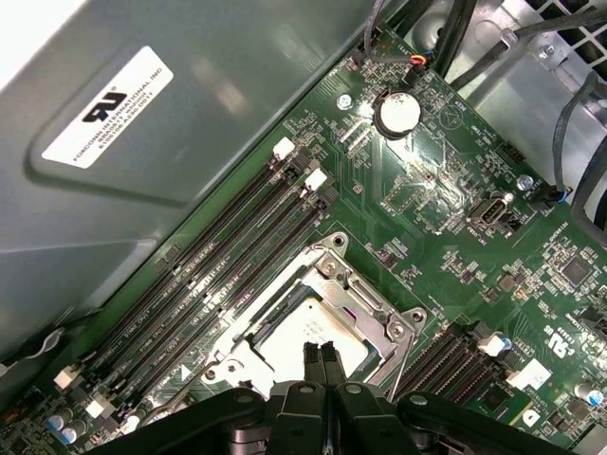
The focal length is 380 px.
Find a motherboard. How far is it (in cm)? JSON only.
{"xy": [384, 229], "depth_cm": 19.4}
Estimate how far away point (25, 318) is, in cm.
14.0
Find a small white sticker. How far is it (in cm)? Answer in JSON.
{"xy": [144, 76], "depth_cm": 7.9}
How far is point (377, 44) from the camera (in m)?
0.191
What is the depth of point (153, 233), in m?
0.175
